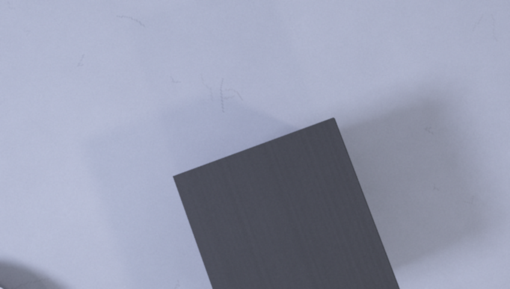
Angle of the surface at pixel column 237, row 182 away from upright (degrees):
90
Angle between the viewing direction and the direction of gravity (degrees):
5
